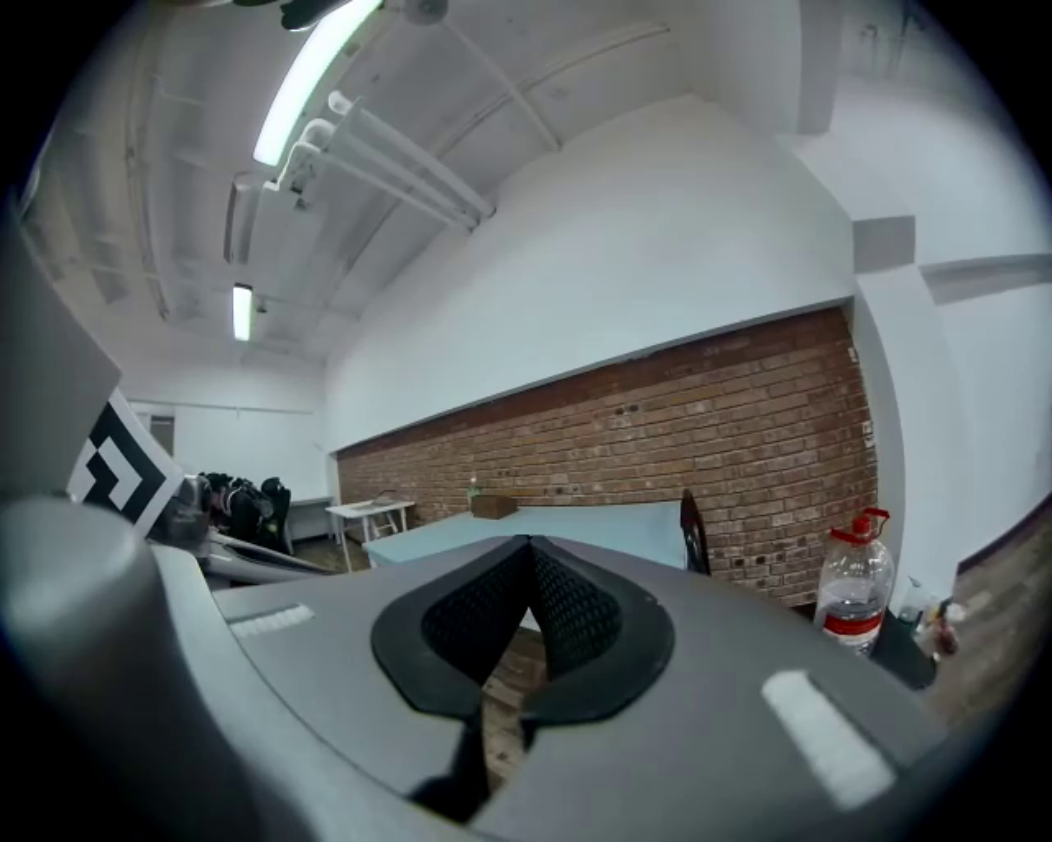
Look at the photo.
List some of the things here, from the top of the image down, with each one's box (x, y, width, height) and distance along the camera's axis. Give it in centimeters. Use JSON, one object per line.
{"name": "black chair", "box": [681, 488, 29, 88], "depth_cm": 52.5}
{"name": "brown cardboard box", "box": [470, 495, 48, 25], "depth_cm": 120.9}
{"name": "white table", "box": [327, 502, 87, 70], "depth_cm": 174.3}
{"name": "white table", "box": [365, 502, 320, 67], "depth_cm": 71.6}

